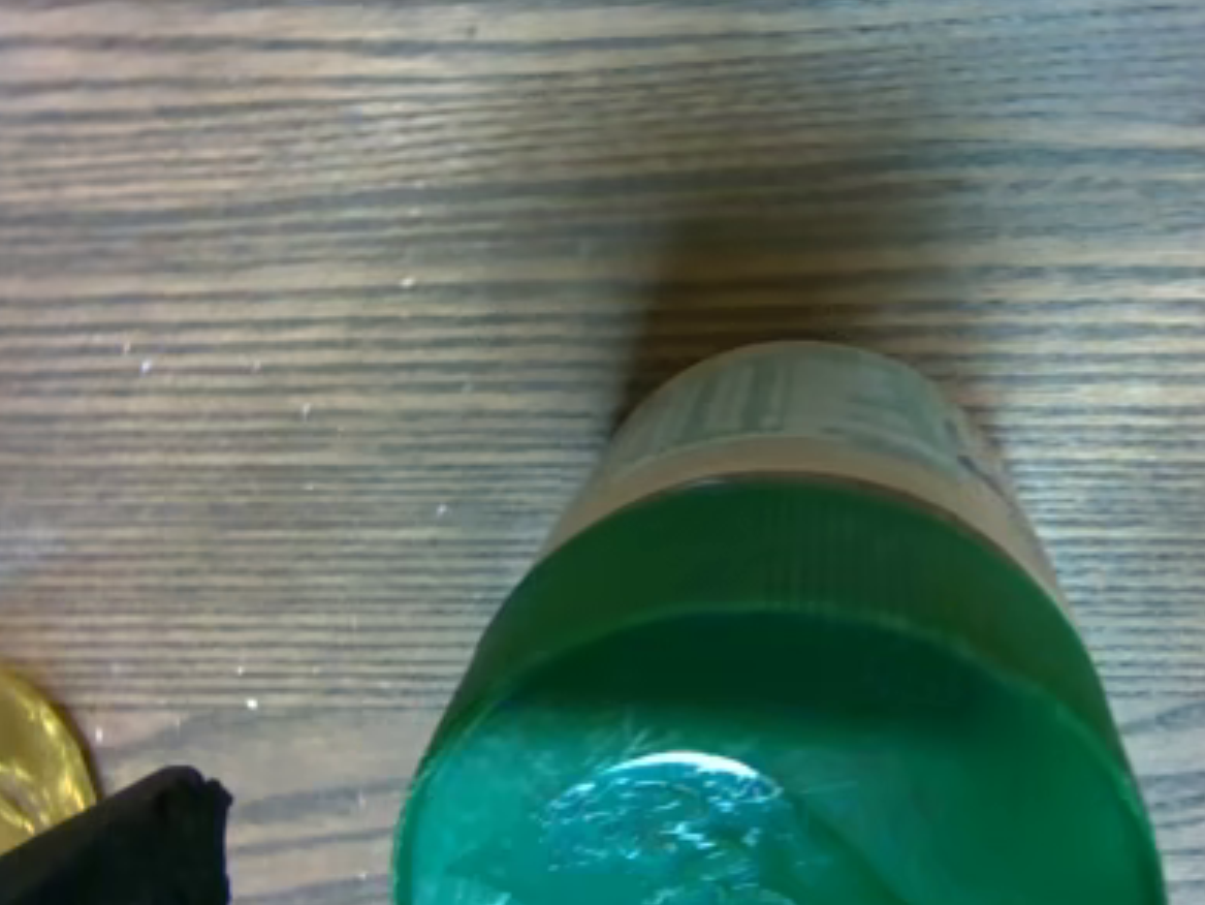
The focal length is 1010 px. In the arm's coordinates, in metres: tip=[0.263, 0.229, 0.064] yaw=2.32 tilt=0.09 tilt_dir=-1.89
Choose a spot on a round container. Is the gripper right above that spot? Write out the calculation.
Round container: pixel (775, 810)
Where the gripper would land: (747, 829)
Error right in the picture ≈ 0.004 m
Error up in the picture ≈ 0.017 m
Picture right, in the arm's axes = (cos(yaw), sin(yaw)) = (cos(2.32), sin(2.32)) = (-0.681, 0.732)
Picture up, in the arm's axes = (-sin(yaw), cos(yaw)) = (-0.732, -0.681)
Move = error right × picture right + error up × picture up = 0.004 × (-0.681, 0.732) + 0.017 × (-0.732, -0.681) = (-0.015, -0.009) m
Target = tip + move = (0.263, 0.229) + (-0.015, -0.009) = (0.248, 0.220) m
Length of the move = √((-0.015)² + (-0.009)²) = 0.017 m
Lined up (within 0.02 m)? 0.017 < 0.02, so yes
